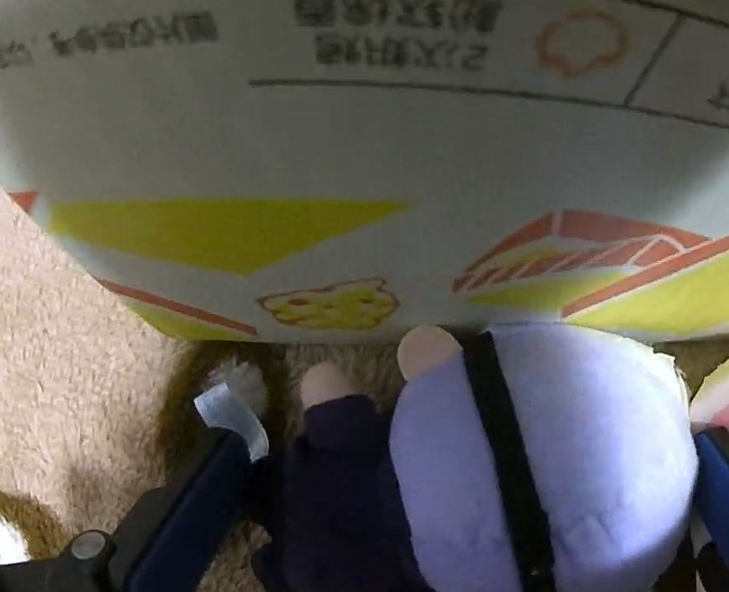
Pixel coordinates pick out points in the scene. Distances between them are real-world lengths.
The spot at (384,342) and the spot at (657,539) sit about 3 inches from each other.
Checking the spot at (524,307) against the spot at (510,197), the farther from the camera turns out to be the spot at (524,307).
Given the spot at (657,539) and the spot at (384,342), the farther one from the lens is the spot at (384,342).
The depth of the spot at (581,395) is 3 inches.
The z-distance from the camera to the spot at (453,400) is 4 inches.
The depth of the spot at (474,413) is 3 inches.
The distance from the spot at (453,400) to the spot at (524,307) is 1 inch.
